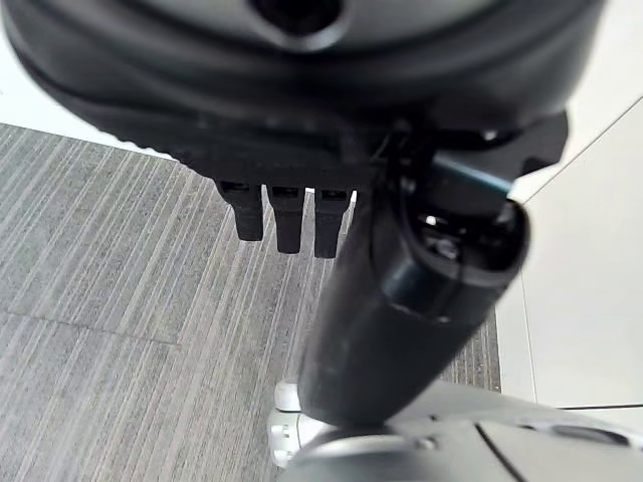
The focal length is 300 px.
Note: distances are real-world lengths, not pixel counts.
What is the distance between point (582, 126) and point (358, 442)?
649mm

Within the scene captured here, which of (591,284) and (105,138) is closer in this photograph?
(591,284)

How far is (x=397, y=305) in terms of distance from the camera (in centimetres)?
5.5

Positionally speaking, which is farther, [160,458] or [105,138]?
[105,138]

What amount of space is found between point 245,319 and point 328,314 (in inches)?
23.81

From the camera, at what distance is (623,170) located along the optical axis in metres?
0.44

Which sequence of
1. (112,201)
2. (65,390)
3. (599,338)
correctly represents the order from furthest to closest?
(112,201) > (65,390) > (599,338)

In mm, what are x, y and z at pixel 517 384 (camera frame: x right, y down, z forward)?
(359, 259, 595)

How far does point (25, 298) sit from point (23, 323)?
0.170ft

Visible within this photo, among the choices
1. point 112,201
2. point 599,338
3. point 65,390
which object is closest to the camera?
point 599,338

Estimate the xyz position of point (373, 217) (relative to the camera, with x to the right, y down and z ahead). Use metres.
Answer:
(0.008, -0.007, 0.062)

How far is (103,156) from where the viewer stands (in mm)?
750

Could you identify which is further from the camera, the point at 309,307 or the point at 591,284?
the point at 309,307

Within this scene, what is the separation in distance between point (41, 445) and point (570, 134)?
3.477 feet

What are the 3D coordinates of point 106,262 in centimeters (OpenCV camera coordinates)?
(-48.5, 2.2, 64.8)

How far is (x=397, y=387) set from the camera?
0.218ft

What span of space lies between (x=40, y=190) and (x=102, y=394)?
494mm

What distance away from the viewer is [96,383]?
56.5 cm

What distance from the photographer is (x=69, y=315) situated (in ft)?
1.99

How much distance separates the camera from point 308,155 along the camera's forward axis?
0.06m

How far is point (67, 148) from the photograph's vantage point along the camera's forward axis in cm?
74.5

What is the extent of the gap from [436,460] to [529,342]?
615 millimetres

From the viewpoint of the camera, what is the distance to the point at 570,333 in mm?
490
